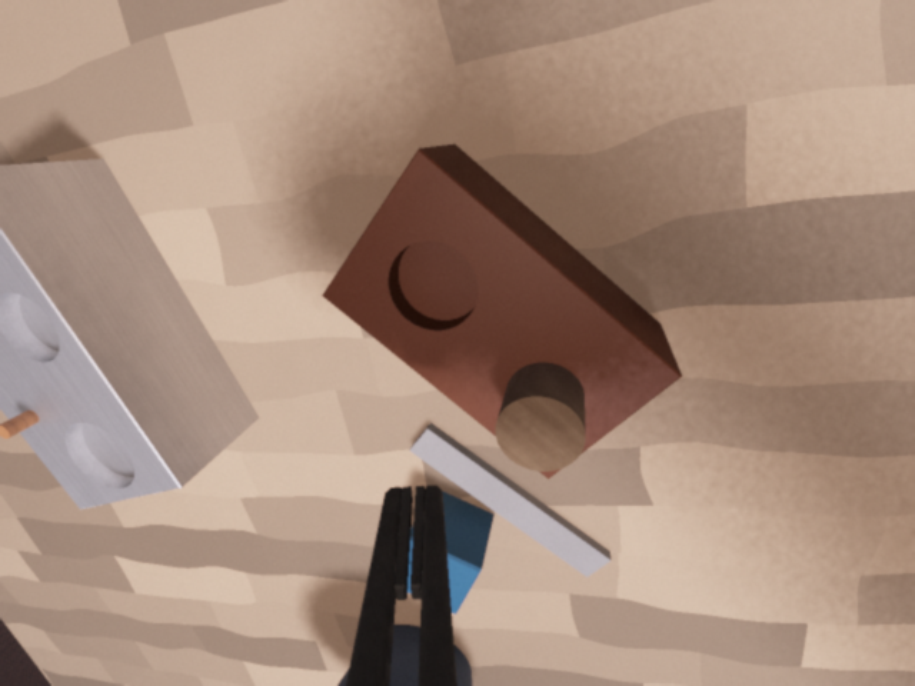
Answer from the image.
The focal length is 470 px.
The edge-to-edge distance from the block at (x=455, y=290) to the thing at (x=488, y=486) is 0.039 meters.
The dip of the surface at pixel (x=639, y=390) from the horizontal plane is 0 degrees.
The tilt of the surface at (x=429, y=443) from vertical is 89 degrees.
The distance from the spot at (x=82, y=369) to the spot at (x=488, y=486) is 0.161 meters.
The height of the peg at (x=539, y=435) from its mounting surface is 0.020 meters.
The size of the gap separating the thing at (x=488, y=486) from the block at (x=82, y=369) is 0.078 meters.
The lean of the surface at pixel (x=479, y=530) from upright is 0 degrees.
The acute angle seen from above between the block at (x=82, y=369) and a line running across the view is 68 degrees.
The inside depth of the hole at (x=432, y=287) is 0.009 meters.
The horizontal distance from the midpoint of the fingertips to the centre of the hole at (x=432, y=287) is 0.038 meters.
